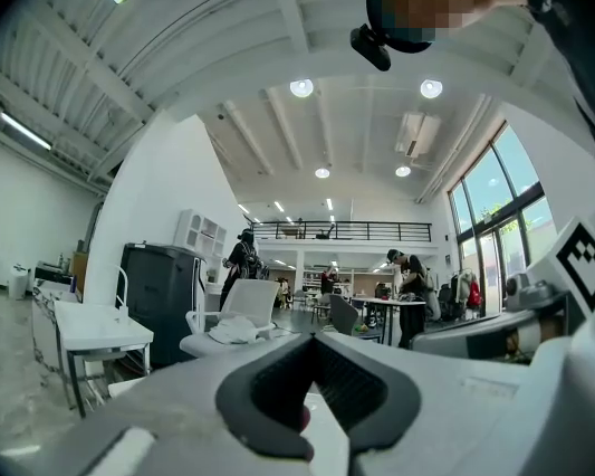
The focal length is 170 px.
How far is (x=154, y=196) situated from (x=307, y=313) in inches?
198.56

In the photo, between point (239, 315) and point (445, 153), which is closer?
point (239, 315)

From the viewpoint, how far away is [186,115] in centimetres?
133.9

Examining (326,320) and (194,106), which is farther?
(326,320)

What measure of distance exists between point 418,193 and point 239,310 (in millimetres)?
7144

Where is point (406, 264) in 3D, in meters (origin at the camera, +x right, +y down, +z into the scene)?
(1.464, 0.342, 1.979)

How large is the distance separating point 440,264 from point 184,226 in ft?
22.98

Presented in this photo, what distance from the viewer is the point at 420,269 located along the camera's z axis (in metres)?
1.80

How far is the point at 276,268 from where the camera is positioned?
6879 mm

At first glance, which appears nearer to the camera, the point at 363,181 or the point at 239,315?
the point at 239,315

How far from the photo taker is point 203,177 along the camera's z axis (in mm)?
2903

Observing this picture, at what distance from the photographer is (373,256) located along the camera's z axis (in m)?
5.83

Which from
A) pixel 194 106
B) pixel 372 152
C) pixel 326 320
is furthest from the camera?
pixel 372 152

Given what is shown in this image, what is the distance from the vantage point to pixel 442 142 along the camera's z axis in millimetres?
3657

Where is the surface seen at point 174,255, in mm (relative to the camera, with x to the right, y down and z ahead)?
(-951, 123, 1147)

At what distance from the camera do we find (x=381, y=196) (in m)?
6.00

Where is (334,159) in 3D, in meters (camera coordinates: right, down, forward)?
(1.412, -3.104, 6.193)

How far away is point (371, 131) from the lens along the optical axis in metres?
4.64

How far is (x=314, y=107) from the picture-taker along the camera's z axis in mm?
4393

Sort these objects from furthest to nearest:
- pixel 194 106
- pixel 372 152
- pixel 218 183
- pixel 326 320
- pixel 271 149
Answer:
pixel 271 149, pixel 372 152, pixel 326 320, pixel 218 183, pixel 194 106

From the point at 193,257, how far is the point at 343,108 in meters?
5.36

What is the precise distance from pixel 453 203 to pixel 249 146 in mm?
7521

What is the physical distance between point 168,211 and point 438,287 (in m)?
7.41
